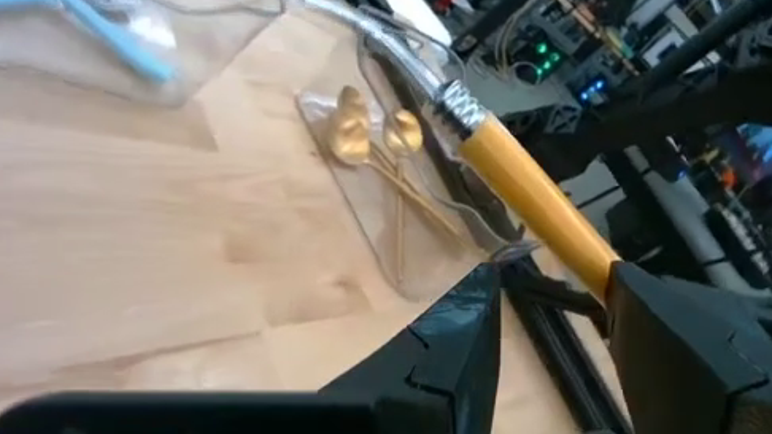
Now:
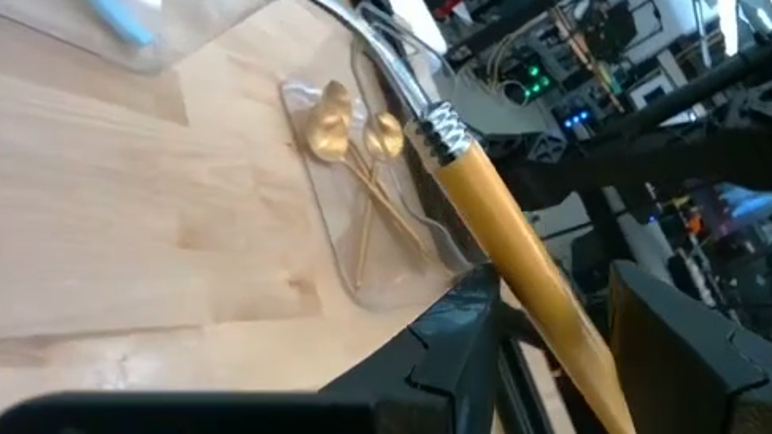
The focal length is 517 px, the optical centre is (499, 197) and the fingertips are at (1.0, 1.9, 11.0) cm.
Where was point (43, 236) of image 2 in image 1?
[107, 268]
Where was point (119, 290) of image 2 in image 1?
[181, 308]
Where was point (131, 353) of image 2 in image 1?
[202, 364]
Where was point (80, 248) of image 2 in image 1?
[140, 276]
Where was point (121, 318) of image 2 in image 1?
[185, 334]
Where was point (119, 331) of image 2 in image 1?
[188, 345]
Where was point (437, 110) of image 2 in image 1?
[449, 89]
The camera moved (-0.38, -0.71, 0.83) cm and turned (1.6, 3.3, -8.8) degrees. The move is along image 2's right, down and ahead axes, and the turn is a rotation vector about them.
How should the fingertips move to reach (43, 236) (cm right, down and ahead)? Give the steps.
Match in image 1: (107, 268)
Lens distortion: small
With the camera's turn undone = (107, 268) rotated by (-1.6, -3.3, 8.8) degrees = (49, 220)
Disparity in y = 220 - 236 = -16 px
Pixels from centre = 220 - 197 = 23 px
Depth = (focal length × move down - pixels from centre × move ahead) / disparity = (517 × (-0.71) - 23 × 0.83) / (-16) = (-367.07 - 19.09) / (-16) = -386.16 / (-16) = 24.1 cm
Right of the camera ≈ -21.6 cm
Down from the camera ≈ 1.8 cm
Offset = (right, down, depth) - fingertips = (-21.6, 1.8, 24.1) - (1.0, 1.9, 11.0) = (-22.6, -0.1, 13.1) cm
Is that point where the fingertips would close? no
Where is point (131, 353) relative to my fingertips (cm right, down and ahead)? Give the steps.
Match in image 1: (202, 364)
Lens distortion: small
With the camera's turn undone = (202, 364) rotated by (-1.6, -3.3, 8.8) degrees = (134, 334)
Disparity in y = 334 - 353 = -19 px
Pixels from centre = 334 - 197 = 137 px
Depth = (focal length × move down - pixels from centre × move ahead) / disparity = (517 × (-0.71) - 137 × 0.83) / (-19) = (-367.07 - 113.71) / (-19) = -480.78 / (-19) = 25.3 cm
Right of the camera ≈ -18.3 cm
Down from the camera ≈ 7.8 cm
Offset = (right, down, depth) - fingertips = (-18.3, 7.8, 25.3) - (1.0, 1.9, 11.0) = (-19.3, 5.9, 14.3) cm
Is that point where the fingertips would close? no
